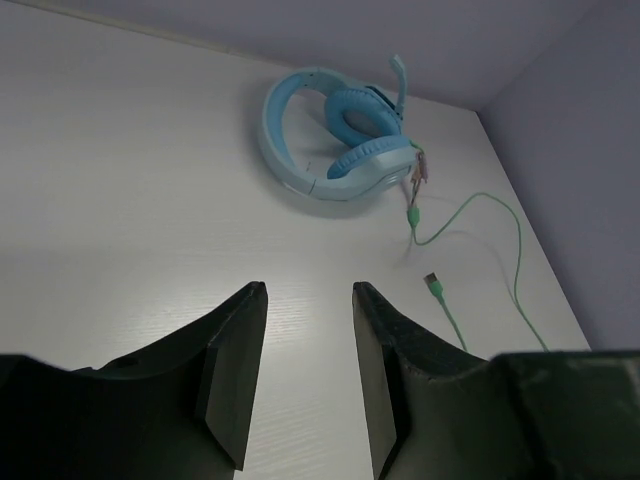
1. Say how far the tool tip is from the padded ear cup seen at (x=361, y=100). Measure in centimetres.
41.0
